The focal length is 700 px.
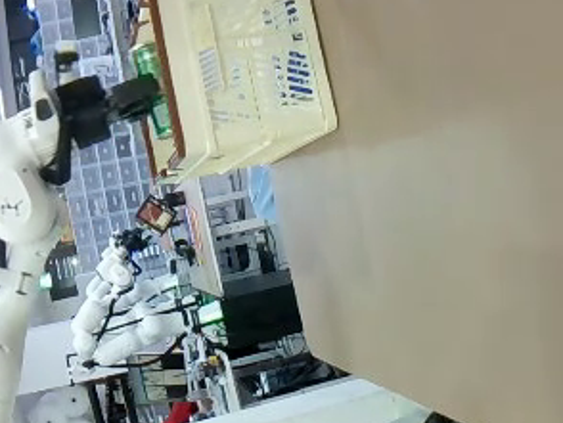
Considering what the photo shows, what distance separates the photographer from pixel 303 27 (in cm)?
84.8

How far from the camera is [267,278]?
3491mm

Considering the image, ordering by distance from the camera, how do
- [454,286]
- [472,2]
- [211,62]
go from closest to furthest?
1. [472,2]
2. [454,286]
3. [211,62]

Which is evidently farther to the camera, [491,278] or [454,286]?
[454,286]

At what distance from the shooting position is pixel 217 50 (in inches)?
31.84

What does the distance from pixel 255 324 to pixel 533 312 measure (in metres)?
2.847

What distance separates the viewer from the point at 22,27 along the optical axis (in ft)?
21.381

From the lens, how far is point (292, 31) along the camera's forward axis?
33.17 inches

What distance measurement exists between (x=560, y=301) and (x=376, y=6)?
0.364m

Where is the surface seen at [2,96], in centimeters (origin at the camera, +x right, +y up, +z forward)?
(-273.6, 115.2, 639.7)

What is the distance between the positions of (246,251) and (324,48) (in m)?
3.075

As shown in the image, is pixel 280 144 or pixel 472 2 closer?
pixel 472 2

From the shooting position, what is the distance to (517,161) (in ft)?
1.596

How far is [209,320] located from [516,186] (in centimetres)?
269.9

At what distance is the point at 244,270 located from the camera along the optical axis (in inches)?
152.91

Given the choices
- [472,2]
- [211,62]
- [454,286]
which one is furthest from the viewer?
[211,62]

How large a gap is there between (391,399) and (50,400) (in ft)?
14.060

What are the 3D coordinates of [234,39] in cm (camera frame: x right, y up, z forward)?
(-5.8, 20.7, 81.7)

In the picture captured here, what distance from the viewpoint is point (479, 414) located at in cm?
61.3

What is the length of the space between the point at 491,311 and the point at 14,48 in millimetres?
6779

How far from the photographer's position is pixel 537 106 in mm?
451

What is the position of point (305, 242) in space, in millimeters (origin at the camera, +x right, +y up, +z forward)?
(37, -48, 1094)

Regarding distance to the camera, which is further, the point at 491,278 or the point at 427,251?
the point at 427,251
